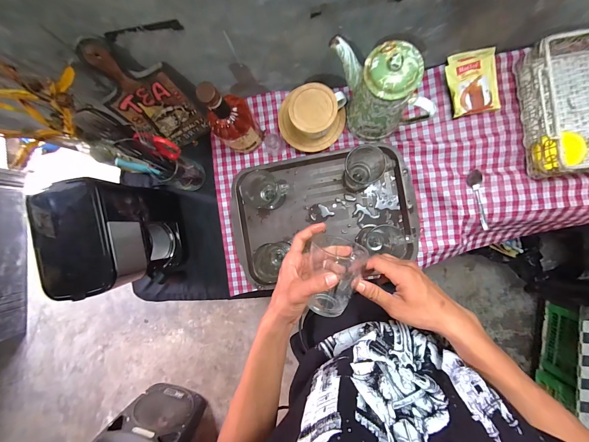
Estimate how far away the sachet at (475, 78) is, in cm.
55.3
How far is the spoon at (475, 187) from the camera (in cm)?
55.6
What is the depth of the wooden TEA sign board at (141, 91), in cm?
53.3
